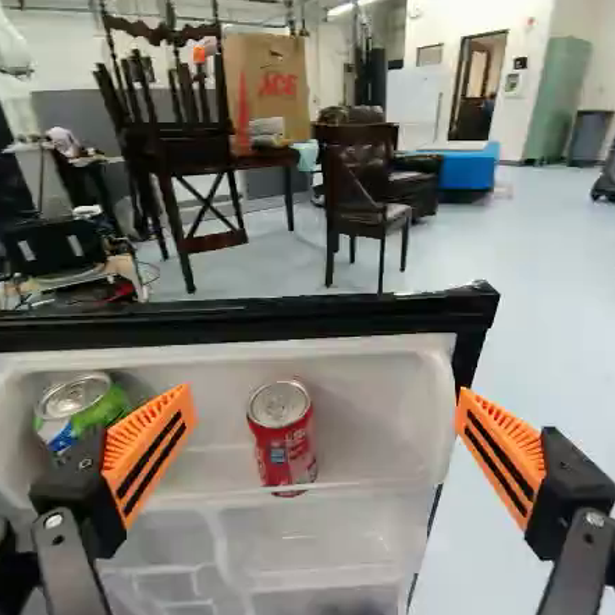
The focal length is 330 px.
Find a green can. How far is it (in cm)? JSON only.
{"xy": [81, 411], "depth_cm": 25.2}
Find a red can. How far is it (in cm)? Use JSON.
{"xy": [284, 438], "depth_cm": 26.5}
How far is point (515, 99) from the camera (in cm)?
569.1
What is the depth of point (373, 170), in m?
1.826
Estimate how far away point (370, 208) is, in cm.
180.7
